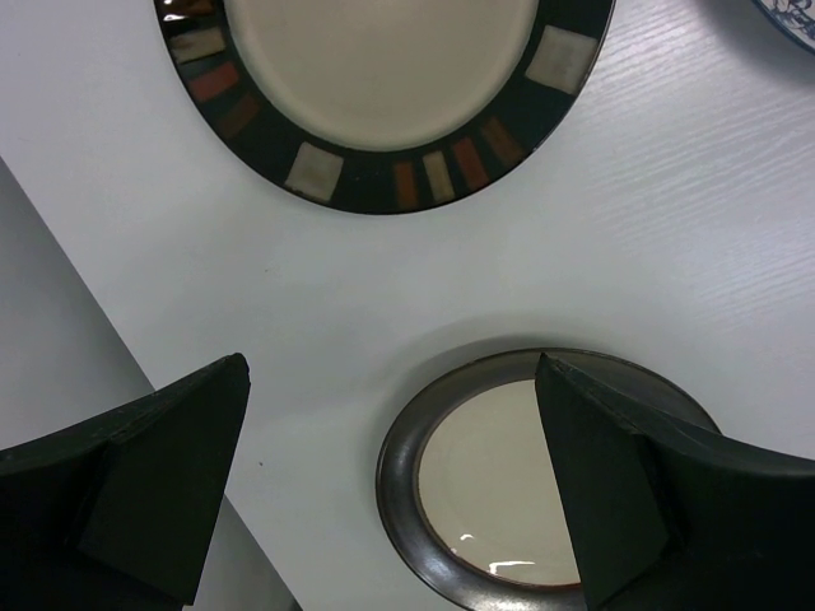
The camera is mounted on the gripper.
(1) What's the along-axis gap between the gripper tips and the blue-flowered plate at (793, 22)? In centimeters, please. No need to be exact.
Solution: 16
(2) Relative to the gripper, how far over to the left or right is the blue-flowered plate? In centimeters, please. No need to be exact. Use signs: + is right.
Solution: 18
